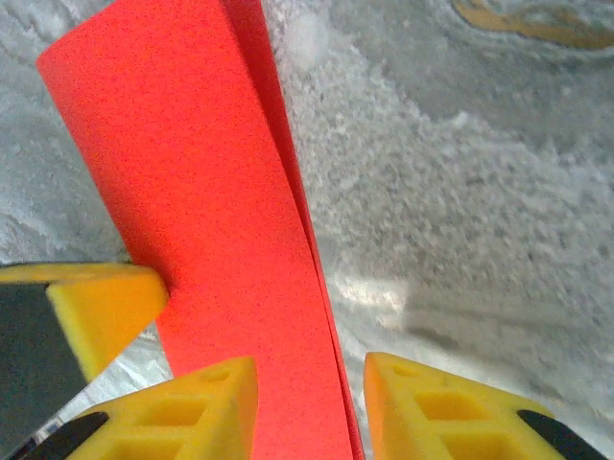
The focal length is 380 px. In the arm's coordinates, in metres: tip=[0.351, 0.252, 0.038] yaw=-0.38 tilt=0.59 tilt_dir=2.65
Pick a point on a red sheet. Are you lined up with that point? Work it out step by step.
Red sheet: pixel (165, 91)
Going straight down, the gripper lands at: (353, 326)
Error right in the image: about -0.063 m
Error up in the image: about 0.065 m
Image right, in the arm's axes = (cos(yaw), sin(yaw)) = (cos(-0.38), sin(-0.38)) = (0.929, -0.371)
Image up, in the arm's axes = (-sin(yaw), cos(yaw)) = (0.371, 0.929)
Move = error right * image right + error up * image up = -0.063 * (0.929, -0.371) + 0.065 * (0.371, 0.929) = (-0.034, 0.084) m
Target = tip + move = (0.351, 0.252) + (-0.034, 0.084) = (0.317, 0.336) m
Length of the move = sqrt((-0.034)^2 + 0.084^2) = 0.091 m
Lined up (within 0.02 m)? 0.091 >= 0.02, so no
